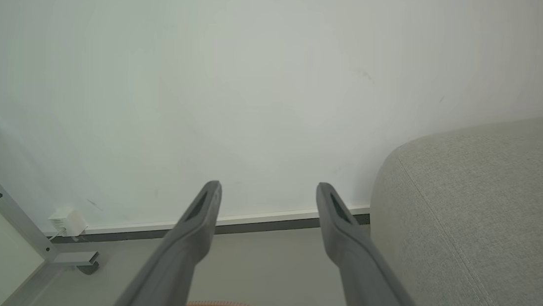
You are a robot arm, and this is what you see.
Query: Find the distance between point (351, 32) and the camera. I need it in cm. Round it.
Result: 49
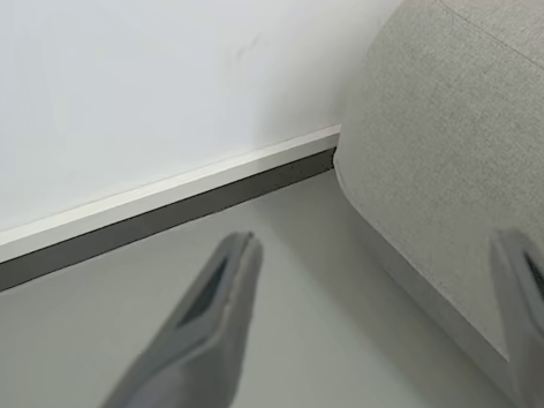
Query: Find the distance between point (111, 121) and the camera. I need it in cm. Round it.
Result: 55
